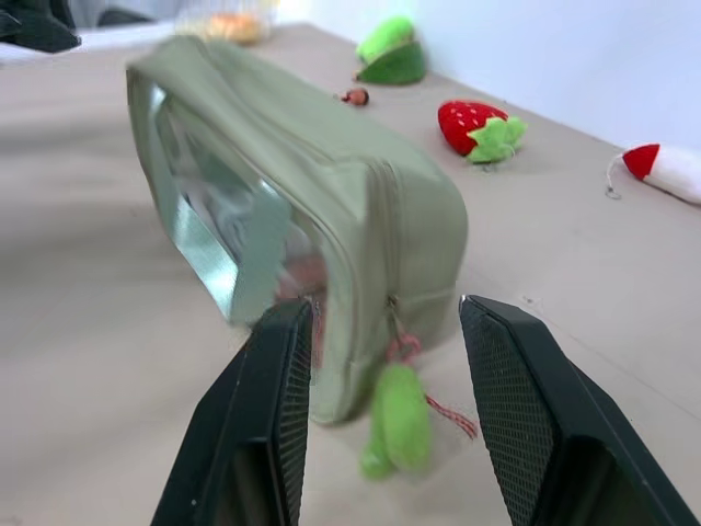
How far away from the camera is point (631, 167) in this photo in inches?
20.12

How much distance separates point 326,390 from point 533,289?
0.681 ft

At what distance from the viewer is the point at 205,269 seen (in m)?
0.29

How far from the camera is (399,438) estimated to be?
211 mm

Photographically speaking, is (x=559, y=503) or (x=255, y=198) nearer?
(x=559, y=503)

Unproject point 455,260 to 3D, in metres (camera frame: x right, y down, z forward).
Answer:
(0.062, -0.002, 0.237)

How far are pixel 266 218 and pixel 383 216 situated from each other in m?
0.05

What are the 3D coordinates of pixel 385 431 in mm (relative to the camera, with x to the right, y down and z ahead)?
(21, 85, 218)

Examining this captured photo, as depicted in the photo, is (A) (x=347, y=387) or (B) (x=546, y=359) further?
(A) (x=347, y=387)

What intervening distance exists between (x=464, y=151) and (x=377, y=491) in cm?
40.3

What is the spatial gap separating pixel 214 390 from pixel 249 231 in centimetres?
14.6

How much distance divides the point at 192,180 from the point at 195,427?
245 millimetres

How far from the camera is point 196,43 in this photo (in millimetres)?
271

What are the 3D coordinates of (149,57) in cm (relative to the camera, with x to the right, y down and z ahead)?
(-12.1, -13.0, 26.9)

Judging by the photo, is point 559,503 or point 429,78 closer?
point 559,503

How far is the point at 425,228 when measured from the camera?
21.1 cm

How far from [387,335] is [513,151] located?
1.283ft

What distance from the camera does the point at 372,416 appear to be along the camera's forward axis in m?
0.23

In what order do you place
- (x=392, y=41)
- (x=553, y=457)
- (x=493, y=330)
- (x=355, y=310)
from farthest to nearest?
(x=392, y=41), (x=355, y=310), (x=493, y=330), (x=553, y=457)

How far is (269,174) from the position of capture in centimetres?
19.3

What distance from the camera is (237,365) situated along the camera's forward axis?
0.232ft

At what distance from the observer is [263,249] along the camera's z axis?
207 millimetres

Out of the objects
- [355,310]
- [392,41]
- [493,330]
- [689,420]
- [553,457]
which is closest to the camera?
[553,457]
